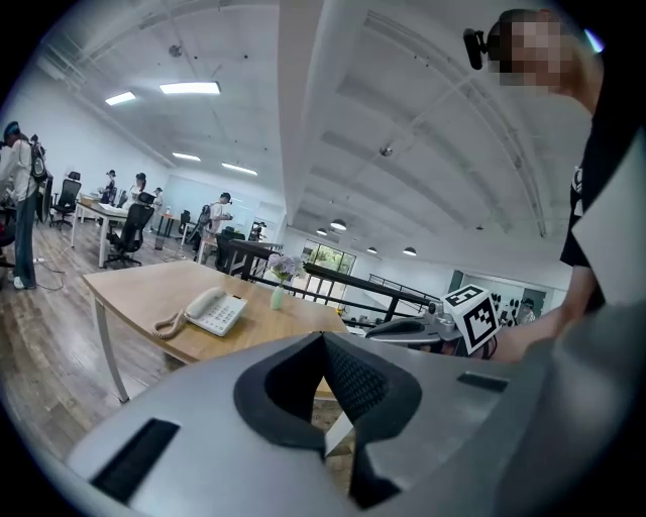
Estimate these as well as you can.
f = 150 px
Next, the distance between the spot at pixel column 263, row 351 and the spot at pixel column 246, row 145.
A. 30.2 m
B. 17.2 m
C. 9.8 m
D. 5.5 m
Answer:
D
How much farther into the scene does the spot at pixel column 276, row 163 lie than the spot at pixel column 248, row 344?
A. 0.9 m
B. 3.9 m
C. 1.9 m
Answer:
B
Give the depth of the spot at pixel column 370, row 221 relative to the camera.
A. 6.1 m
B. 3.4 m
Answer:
A
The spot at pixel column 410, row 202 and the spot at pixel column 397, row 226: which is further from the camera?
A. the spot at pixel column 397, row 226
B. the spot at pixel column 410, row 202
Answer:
A
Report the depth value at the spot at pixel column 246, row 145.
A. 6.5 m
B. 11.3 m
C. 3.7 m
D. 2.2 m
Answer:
C
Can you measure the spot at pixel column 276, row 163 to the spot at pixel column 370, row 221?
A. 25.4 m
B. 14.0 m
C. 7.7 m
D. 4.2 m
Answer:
D
